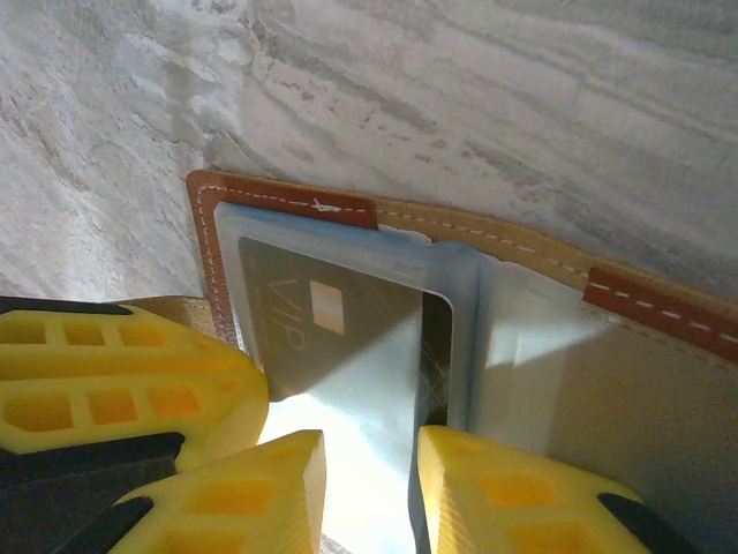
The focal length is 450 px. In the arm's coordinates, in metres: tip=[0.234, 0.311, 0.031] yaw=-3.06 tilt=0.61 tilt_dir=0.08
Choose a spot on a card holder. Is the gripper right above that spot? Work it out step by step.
Card holder: at (608, 377)
Where the gripper would land: (388, 434)
Error right in the image ≈ 0.037 m
Error up in the image ≈ 0.025 m
Image right, in the arm's axes = (cos(yaw), sin(yaw)) = (cos(-3.06), sin(-3.06)) = (-0.997, -0.082)
Image up, in the arm's axes = (-sin(yaw), cos(yaw)) = (0.082, -0.997)
Move = error right × image right + error up × image up = 0.037 × (-0.997, -0.082) + 0.025 × (0.082, -0.997) = (-0.035, -0.028) m
Target = tip + move = (0.234, 0.311) + (-0.035, -0.028) = (0.199, 0.283) m
Length of the move = √((-0.035)² + (-0.028)²) = 0.045 m
Lined up (within 0.02 m)? 0.045 ≥ 0.02, so no
